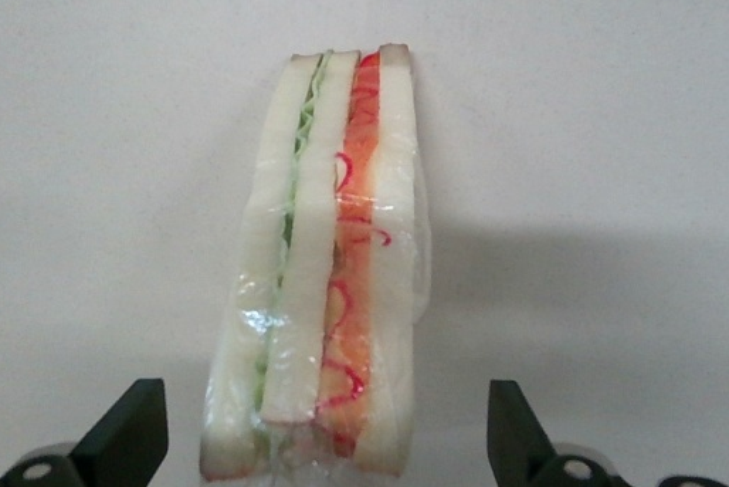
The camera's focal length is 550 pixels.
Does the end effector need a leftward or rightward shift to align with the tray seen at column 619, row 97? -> Right
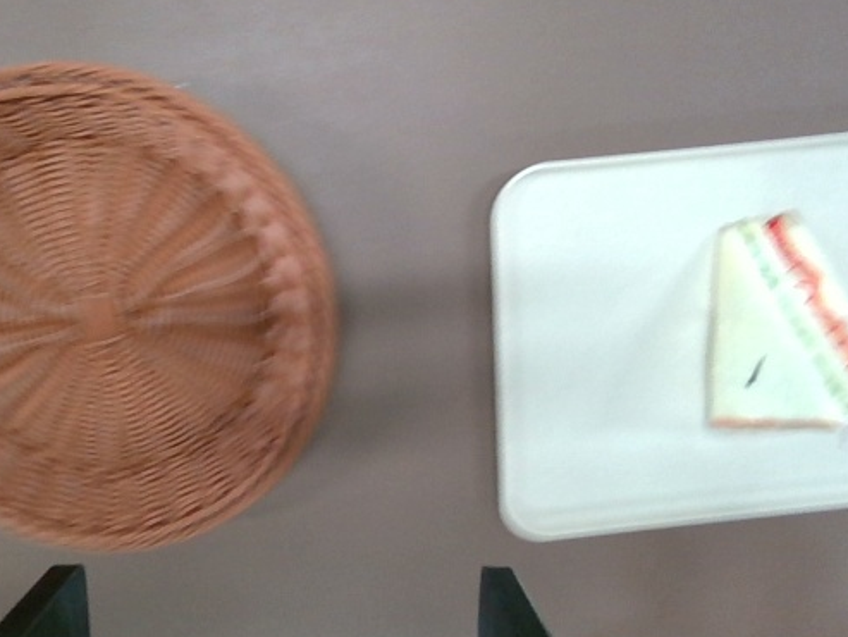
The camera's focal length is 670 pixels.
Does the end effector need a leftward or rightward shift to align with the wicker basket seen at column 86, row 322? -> Left
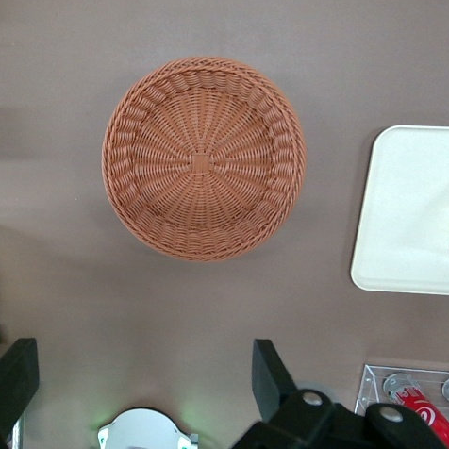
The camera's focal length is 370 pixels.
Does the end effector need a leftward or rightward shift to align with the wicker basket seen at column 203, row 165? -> Right
